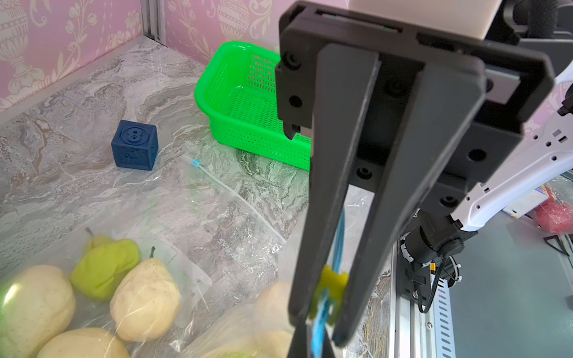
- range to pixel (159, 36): 76.7 centimeters
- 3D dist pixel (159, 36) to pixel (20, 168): 47.7 centimeters
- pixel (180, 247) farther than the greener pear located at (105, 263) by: 9.3 centimeters
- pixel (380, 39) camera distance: 9.2 centimeters
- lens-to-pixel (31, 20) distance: 48.8 centimeters
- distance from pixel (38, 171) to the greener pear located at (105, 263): 21.9 centimeters
